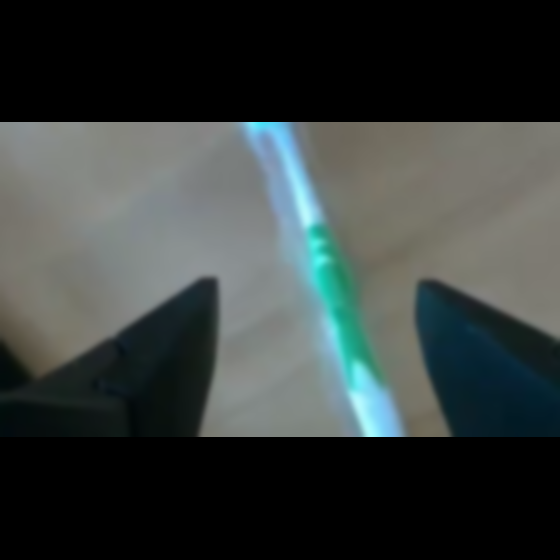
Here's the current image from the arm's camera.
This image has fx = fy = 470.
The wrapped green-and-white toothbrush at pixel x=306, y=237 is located 6.2 centimetres from the end effector's fingertips.
